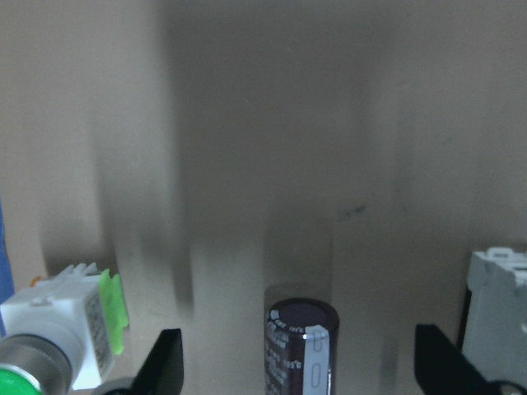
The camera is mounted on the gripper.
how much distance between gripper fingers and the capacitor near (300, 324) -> About 15 mm
